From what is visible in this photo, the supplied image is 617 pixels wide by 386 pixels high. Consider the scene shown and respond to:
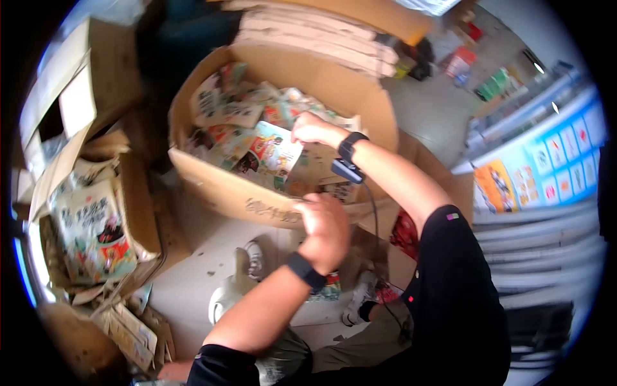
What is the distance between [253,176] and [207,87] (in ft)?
1.09

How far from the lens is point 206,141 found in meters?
0.54

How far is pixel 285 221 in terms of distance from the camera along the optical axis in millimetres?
515

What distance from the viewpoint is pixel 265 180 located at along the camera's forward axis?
512mm

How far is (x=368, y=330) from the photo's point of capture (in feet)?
1.60

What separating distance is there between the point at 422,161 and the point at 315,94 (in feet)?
1.80

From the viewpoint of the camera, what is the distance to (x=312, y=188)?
66.7cm

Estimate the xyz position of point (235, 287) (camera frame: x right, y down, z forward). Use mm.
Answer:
(-125, 158, 279)

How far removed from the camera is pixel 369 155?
311 millimetres

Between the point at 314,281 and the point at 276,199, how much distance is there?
21.1cm

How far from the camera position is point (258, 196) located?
417 millimetres

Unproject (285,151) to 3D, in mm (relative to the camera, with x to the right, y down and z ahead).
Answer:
(-68, -102, 491)

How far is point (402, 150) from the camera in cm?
82.0

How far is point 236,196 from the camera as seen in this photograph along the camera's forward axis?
43.7 cm

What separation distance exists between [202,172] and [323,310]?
751 mm

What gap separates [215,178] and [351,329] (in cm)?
85.3

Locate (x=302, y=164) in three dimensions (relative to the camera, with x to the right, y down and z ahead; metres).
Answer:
(-0.032, -0.091, 0.671)

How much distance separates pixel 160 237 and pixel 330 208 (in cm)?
46.0
